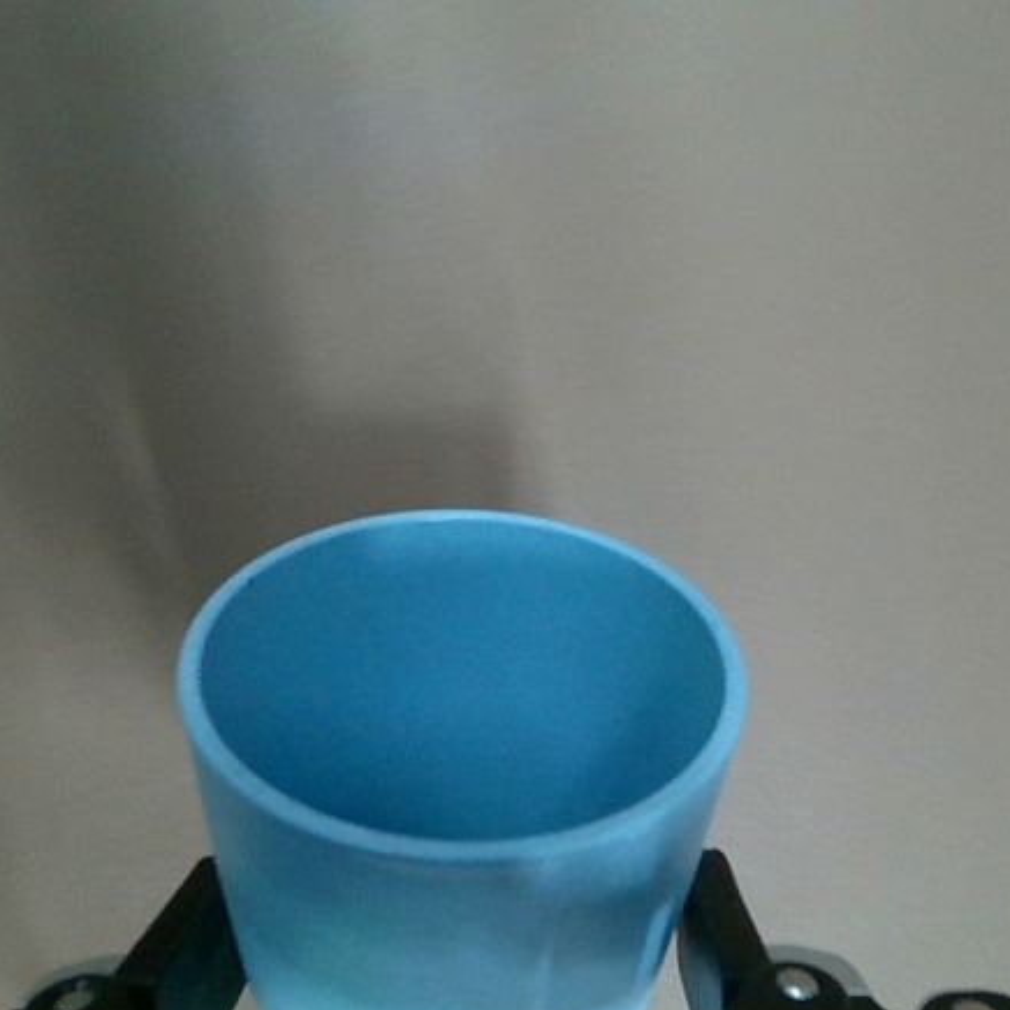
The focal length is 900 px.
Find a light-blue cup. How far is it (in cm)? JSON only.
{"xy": [462, 716], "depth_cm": 17.7}
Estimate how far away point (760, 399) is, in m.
0.21
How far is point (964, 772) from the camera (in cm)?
23.6
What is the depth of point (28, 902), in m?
0.21
